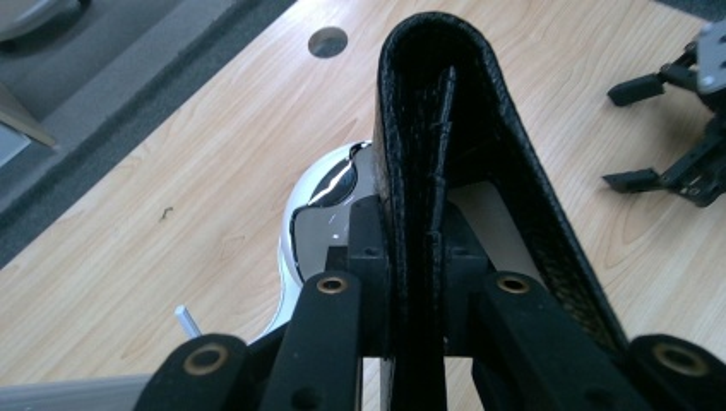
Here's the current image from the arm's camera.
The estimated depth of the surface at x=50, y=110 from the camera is 127.1 cm.
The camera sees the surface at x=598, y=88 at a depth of 37.7 cm.
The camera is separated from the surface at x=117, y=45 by 133.9 cm.
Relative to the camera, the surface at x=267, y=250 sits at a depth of 36.2 cm.
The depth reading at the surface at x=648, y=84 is 33.5 cm.
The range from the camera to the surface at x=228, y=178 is 39.7 cm.
